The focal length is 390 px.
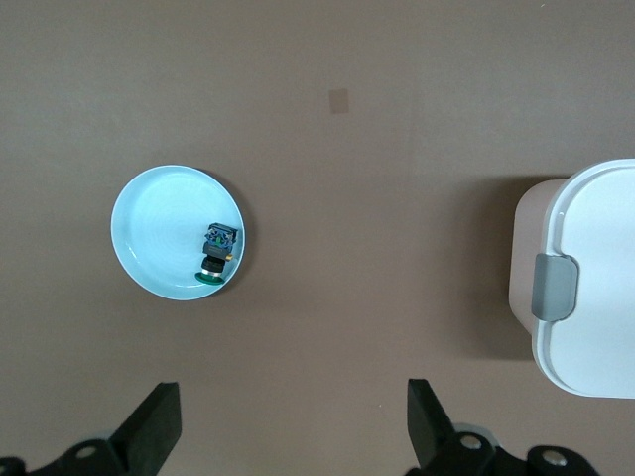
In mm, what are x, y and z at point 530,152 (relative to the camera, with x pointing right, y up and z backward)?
(263, 113, -480)

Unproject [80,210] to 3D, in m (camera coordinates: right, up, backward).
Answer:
(-0.336, 0.044, -0.535)

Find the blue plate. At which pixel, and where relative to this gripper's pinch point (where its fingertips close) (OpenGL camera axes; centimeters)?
(159, 223), offset (-21.3, 8.8, -36.6)

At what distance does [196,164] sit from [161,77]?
0.117m

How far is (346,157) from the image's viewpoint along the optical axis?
0.496m

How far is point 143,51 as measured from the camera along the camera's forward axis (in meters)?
0.487

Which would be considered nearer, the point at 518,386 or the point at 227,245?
the point at 227,245

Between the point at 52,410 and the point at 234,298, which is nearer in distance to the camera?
the point at 234,298

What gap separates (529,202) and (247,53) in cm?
38.4

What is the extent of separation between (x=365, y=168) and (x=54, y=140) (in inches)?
16.67

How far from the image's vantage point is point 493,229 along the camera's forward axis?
50.1 centimetres

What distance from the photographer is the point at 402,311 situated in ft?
1.743

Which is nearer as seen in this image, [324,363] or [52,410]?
[324,363]

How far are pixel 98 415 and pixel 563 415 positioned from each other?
0.697m

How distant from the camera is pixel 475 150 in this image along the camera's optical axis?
1.586 ft

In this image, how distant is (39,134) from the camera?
20.40 inches

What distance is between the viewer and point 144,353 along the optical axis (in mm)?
571

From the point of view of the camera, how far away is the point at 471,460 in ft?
0.314
